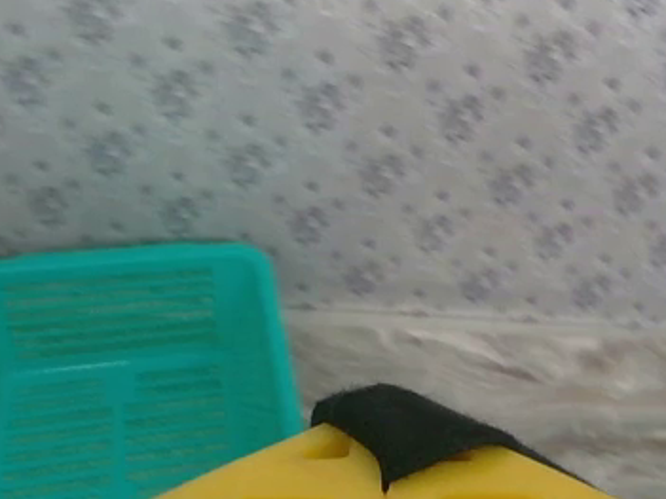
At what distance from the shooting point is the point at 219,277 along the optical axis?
0.651 m

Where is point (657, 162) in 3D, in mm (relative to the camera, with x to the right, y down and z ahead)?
(285, -76, 633)

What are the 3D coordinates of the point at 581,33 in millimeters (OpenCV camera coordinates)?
(190, -165, 548)

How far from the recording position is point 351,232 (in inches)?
27.27

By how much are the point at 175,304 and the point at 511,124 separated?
1.067 ft

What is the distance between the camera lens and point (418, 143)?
24.46 inches

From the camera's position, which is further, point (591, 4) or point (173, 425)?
point (173, 425)

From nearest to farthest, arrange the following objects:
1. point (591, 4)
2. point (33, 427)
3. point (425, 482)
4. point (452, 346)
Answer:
1. point (425, 482)
2. point (591, 4)
3. point (33, 427)
4. point (452, 346)

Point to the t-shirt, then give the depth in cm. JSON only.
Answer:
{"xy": [412, 427], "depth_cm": 8.6}

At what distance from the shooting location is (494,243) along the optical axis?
702 mm

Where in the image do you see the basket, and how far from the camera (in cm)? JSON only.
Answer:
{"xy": [61, 424], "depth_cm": 63.1}

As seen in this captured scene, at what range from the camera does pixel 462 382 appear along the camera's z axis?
69.8 centimetres

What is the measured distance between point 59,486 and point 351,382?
25.1 cm

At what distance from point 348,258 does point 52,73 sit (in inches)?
12.11

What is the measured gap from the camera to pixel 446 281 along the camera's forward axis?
29.03 inches

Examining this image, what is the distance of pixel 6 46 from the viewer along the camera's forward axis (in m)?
0.562

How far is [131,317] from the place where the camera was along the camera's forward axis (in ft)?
2.155

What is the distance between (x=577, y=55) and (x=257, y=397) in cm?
36.9

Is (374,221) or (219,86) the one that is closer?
(219,86)
